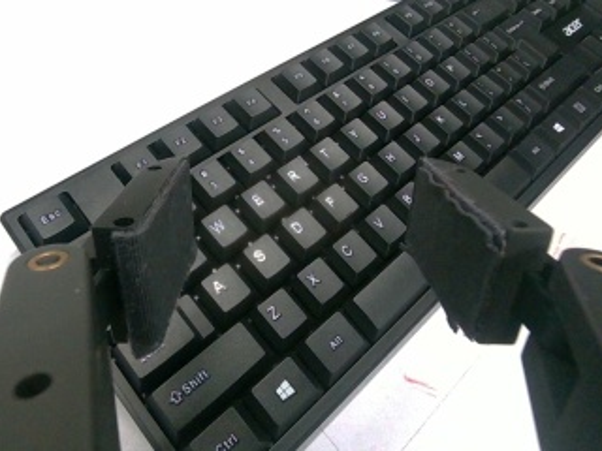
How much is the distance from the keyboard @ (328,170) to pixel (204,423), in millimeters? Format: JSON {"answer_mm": 105}
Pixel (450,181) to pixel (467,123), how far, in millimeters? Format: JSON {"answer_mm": 122}
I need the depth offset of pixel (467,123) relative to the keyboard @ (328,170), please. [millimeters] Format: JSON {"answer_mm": 32}
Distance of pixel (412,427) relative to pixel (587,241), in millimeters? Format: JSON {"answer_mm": 132}
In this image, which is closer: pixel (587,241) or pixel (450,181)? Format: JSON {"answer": "pixel (450,181)"}
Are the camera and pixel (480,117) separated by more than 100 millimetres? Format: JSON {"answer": true}
